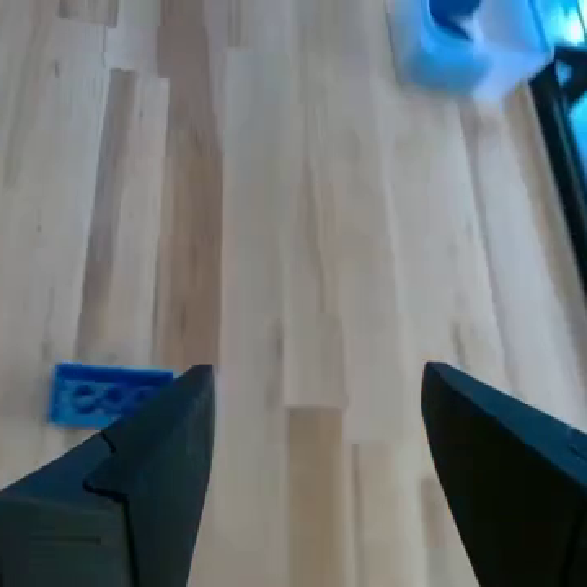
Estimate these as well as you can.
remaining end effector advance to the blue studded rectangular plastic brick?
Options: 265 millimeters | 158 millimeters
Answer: 158 millimeters
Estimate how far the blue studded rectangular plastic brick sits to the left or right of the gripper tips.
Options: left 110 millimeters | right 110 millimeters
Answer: left 110 millimeters
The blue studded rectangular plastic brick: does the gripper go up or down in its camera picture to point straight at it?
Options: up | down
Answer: down
